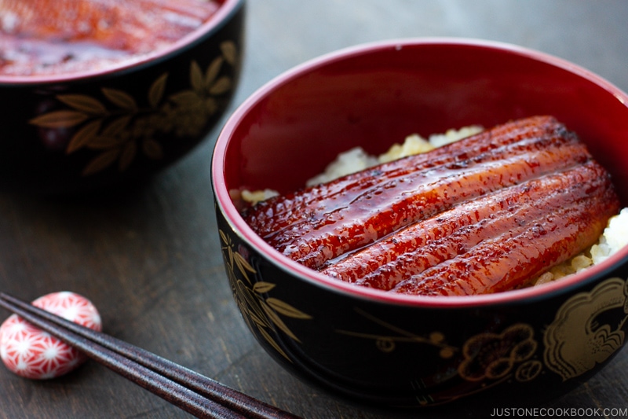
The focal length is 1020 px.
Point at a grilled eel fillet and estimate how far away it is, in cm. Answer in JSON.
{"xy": [449, 214], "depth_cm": 32.4}
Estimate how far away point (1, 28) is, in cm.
42.9
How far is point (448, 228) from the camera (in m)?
0.32
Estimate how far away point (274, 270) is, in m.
0.29
